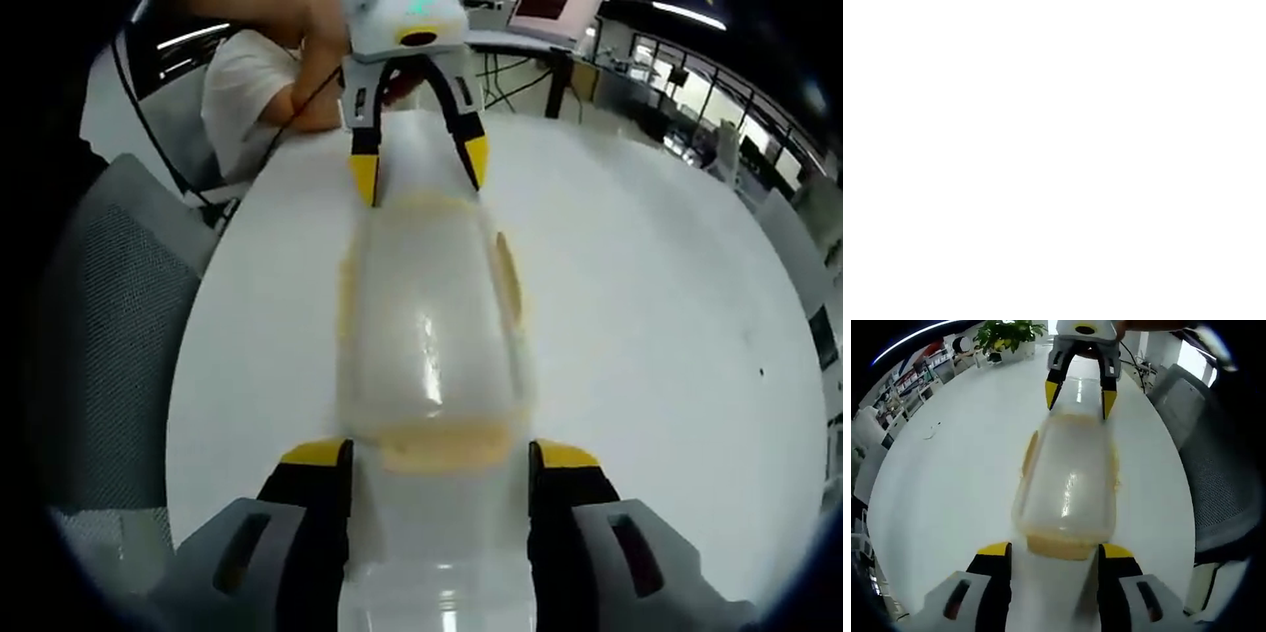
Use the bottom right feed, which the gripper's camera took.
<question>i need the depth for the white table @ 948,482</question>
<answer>168 mm</answer>
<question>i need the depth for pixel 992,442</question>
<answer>200 mm</answer>
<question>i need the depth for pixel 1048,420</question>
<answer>218 mm</answer>
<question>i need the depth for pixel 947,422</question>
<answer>254 mm</answer>
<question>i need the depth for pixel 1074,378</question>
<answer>320 mm</answer>
